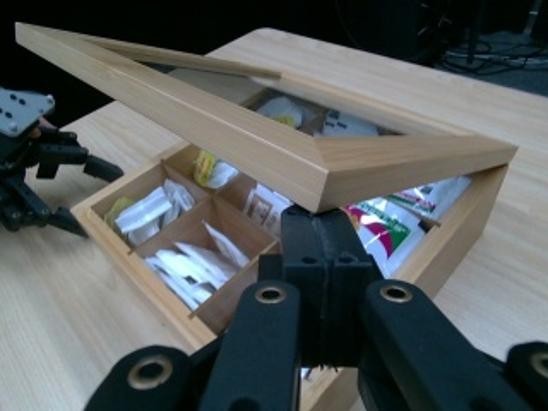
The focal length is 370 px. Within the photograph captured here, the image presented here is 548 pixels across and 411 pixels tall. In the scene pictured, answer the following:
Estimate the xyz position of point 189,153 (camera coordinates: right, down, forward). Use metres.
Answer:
(-0.074, -0.046, 0.326)

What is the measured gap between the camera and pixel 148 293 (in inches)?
8.63

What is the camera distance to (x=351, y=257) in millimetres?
78

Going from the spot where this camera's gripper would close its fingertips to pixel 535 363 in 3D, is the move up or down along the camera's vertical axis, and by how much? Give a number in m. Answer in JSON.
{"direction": "down", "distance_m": 0.017}

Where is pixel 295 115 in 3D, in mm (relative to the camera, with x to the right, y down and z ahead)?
(20, -81, 336)

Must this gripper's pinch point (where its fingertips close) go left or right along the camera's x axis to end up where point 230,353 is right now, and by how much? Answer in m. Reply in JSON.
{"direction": "left", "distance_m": 0.017}

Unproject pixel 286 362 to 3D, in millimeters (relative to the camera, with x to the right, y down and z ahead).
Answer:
(2, 22, 53)

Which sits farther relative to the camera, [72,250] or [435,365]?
[72,250]

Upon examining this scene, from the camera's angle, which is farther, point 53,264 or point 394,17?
point 394,17

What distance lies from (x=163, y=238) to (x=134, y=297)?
0.085 m

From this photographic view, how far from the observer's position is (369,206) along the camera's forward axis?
9.73 inches

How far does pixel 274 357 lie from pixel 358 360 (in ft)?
0.109

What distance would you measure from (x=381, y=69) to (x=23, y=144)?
0.442m

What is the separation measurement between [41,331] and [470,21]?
2236 millimetres

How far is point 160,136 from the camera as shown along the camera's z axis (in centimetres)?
48.0

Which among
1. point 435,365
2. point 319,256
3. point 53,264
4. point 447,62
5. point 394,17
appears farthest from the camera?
point 447,62

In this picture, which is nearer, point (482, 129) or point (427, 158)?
point (427, 158)

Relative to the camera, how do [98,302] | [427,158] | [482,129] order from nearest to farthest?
[427,158] < [98,302] < [482,129]

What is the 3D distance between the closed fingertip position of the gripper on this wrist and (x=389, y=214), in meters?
0.141

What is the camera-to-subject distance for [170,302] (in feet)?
0.698

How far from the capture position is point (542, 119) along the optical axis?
0.396 metres

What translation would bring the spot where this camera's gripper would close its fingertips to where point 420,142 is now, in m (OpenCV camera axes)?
(0.059, -0.036, 0.064)

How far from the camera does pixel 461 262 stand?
0.289m

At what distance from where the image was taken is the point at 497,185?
255 mm

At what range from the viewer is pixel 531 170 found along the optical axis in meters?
0.347

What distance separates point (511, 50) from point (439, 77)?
68.44 inches

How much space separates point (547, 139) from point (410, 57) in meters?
1.431
